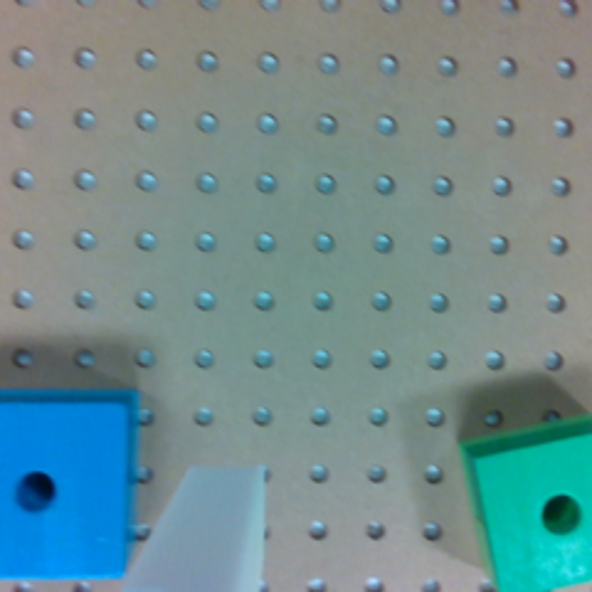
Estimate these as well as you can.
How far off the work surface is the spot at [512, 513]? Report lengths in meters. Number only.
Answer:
0.031
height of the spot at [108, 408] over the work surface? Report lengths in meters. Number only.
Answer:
0.030
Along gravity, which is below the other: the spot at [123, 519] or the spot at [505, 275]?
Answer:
spot at [505, 275]
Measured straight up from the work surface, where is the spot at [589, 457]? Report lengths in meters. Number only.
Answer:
0.031
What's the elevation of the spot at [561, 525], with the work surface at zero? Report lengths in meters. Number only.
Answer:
0.024
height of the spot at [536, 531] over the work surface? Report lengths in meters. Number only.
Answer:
0.031
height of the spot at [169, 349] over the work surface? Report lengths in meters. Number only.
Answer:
0.000
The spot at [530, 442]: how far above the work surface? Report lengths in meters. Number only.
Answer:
0.025
